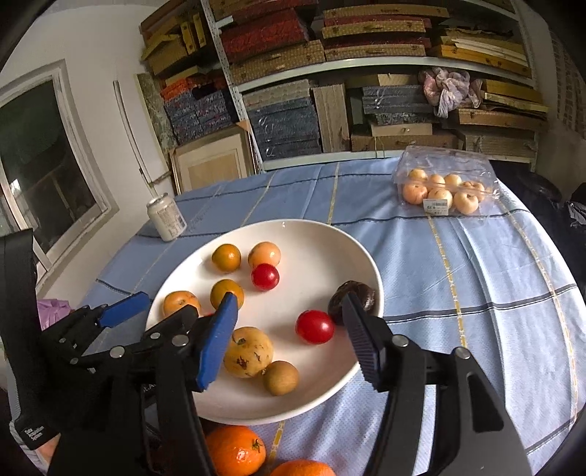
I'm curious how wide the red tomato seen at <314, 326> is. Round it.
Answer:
Around 3cm, I'd say.
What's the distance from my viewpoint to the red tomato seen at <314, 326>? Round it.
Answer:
About 17cm.
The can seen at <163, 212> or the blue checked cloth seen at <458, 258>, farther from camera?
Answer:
The can, by depth.
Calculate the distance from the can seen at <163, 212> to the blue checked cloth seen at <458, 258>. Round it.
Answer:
Roughly 49cm.
